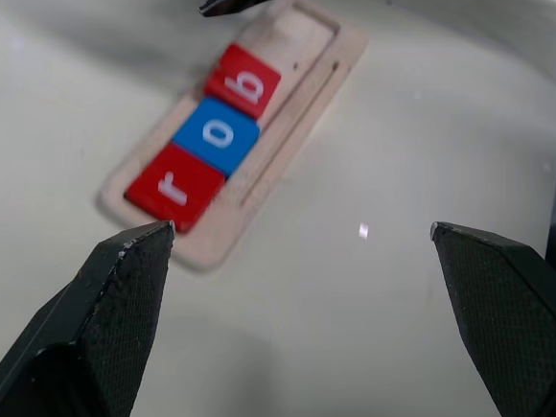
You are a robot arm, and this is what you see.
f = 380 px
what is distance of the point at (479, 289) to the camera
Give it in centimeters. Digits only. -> 8.1
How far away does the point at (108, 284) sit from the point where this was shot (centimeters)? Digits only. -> 6.5
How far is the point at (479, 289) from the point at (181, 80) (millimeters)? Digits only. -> 161
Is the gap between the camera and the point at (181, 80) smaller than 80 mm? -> no
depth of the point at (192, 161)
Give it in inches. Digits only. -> 6.5
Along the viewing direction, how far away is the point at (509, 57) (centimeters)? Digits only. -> 24.7
